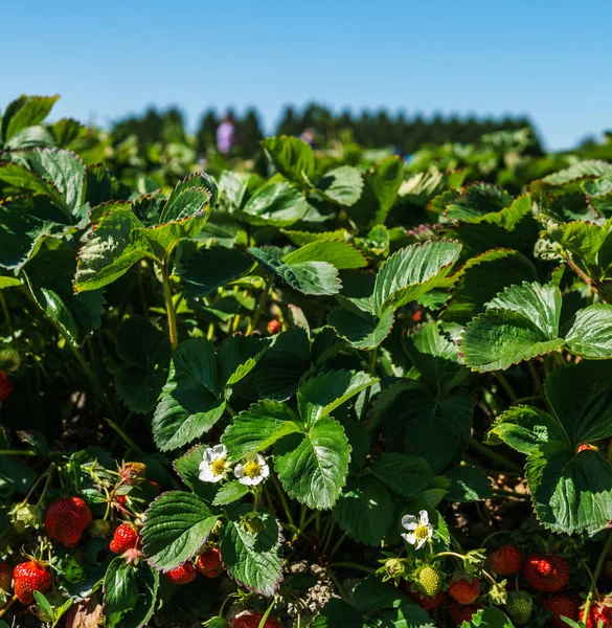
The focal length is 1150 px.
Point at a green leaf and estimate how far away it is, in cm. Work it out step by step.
Location: (188, 396)
Endpoints: (173, 448), (205, 338)
Span in pixels = √((205 - 173)² + (448 - 338)²) = 115 px
Physical span ≈ 8.0 cm
Depth = focal length · physical span / span in pixels = 1150 · 8.0 / 115 = 80.0 cm
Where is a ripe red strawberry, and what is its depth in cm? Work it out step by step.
Location: (67, 520)
Endpoints: (60, 542), (77, 497)
Span in pixels = √((77 - 60)² + (542 - 497)²) = 48 px
Physical span ≈ 3.4 cm
Depth = focal length · physical span / span in pixels = 1150 · 3.4 / 48 = 81.5 cm
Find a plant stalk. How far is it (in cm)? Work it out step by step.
Location: (170, 308)
Endpoints: (163, 264), (174, 350)
Span in pixels = √((174 - 163)² + (350 - 264)²) = 87 px
Physical span ≈ 6.3 cm
Depth = focal length · physical span / span in pixels = 1150 · 6.3 / 87 = 83.3 cm
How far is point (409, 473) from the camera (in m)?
0.777
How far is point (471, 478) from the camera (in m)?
0.800
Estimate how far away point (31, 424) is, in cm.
93.0
